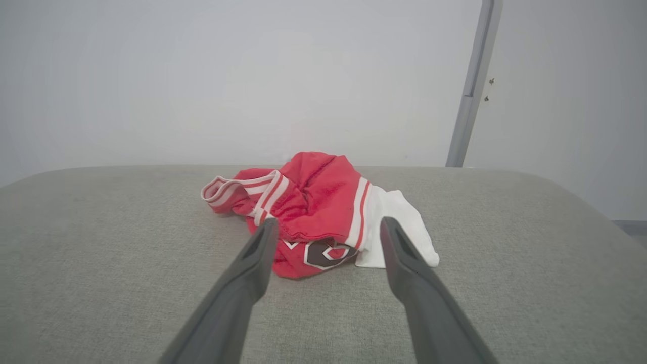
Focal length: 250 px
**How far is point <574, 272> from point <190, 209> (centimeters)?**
About 44.2 centimeters.

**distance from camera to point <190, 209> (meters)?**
About 0.335 meters.

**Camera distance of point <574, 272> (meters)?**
About 0.236 meters.

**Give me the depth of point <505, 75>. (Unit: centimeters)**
About 55.4 centimeters.

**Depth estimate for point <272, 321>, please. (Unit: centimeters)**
About 20.2 centimeters.

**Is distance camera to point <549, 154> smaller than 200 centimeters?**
Yes.

